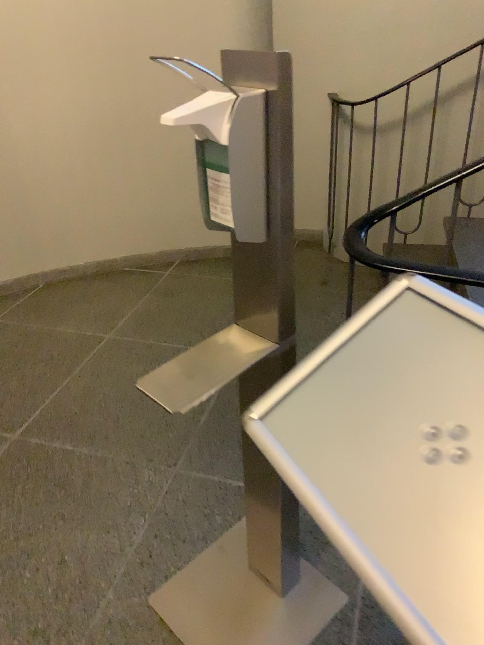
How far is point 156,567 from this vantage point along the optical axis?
1565mm

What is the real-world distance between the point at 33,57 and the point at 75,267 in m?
1.15

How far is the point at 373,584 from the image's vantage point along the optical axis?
53 cm

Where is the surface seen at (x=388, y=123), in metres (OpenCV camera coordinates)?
(0.85, -1.10, 3.07)

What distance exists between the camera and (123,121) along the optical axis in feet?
9.64

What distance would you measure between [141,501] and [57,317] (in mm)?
1383

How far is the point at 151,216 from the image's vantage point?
3.25 m

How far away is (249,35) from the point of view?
2941mm

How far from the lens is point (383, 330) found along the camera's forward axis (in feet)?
2.37

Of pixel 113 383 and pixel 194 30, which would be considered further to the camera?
pixel 194 30

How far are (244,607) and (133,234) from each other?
234cm

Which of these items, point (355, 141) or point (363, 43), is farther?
point (355, 141)

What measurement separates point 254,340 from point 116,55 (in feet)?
7.55

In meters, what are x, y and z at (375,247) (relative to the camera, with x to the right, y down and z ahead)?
(0.82, -0.42, 3.24)

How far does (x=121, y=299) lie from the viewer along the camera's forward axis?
297 cm

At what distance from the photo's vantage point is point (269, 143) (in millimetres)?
863

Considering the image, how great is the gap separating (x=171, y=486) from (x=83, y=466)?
345mm

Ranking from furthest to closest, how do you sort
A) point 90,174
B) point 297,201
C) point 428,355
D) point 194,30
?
point 297,201
point 90,174
point 194,30
point 428,355

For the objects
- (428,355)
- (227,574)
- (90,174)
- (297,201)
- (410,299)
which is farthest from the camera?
(297,201)

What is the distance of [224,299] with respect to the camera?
2955mm

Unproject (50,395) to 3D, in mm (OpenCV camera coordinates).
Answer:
(-813, 342, 2283)

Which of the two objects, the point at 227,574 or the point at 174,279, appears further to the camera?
the point at 174,279

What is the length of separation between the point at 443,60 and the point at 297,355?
2022 millimetres
